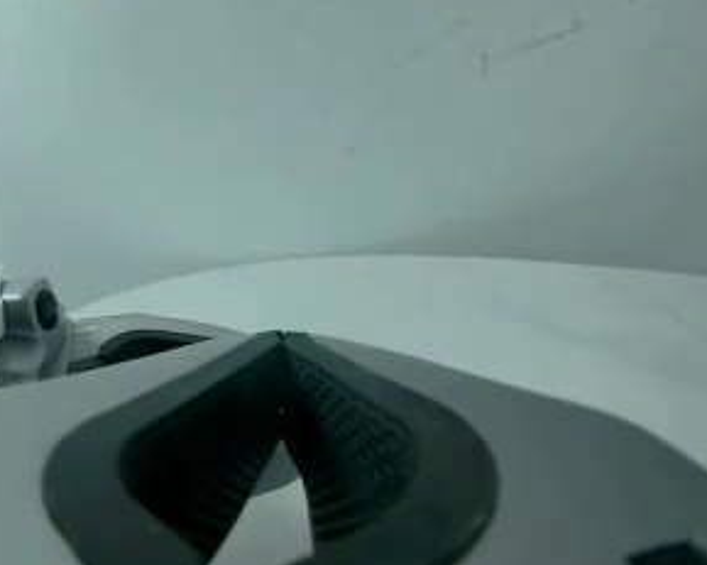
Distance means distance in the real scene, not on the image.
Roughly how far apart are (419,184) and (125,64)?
0.46 meters

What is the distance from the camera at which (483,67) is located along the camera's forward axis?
0.28 meters

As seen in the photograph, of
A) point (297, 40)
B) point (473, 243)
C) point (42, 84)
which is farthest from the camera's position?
point (42, 84)

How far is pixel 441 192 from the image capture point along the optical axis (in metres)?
0.37

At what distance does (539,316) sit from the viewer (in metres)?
0.28

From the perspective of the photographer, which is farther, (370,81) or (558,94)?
(370,81)

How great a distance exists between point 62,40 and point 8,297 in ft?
2.10

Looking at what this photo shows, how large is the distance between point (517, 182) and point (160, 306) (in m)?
0.52

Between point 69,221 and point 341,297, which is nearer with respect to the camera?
point 341,297

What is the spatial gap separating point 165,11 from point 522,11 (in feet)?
1.35

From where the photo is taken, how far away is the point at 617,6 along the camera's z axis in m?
0.21

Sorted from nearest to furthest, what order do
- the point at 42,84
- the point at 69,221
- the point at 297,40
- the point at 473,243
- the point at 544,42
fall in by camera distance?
1. the point at 544,42
2. the point at 297,40
3. the point at 473,243
4. the point at 42,84
5. the point at 69,221

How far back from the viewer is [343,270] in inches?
17.46

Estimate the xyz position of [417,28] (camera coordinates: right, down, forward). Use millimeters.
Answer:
(65, -218, 273)

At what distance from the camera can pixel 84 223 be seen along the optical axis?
74.8cm

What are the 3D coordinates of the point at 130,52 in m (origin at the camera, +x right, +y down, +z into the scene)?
(-0.318, -0.312, 0.392)

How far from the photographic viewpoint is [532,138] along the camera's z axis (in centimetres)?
30.7

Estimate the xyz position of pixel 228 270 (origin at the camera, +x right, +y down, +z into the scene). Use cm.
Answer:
(-19.5, -1.3, 57.0)

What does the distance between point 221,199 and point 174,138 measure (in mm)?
115

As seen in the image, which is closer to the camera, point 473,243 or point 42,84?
point 473,243

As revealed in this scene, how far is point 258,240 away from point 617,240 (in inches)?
17.24

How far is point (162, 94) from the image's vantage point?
1.376ft

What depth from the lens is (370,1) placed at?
0.880 ft
